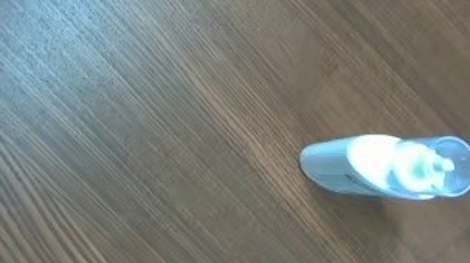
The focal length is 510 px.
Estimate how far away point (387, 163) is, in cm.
27.8
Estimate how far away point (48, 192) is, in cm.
33.9
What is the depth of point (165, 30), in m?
0.367
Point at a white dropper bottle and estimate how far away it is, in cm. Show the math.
Location: (373, 163)
Edges: (388, 195), (390, 136)
Size in pixels = √((390 − 388)² + (195 − 136)²) = 59 px
Physical size ≈ 3.3 cm
Depth = focal length × physical size ÷ size in pixels = 510 × 3.3 ÷ 59 = 28.5 cm
